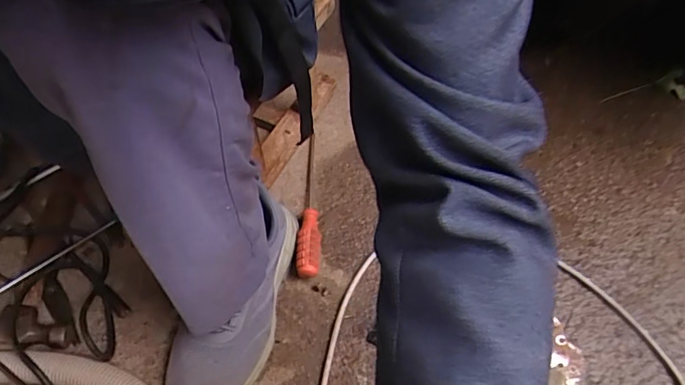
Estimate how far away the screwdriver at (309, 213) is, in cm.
69.2
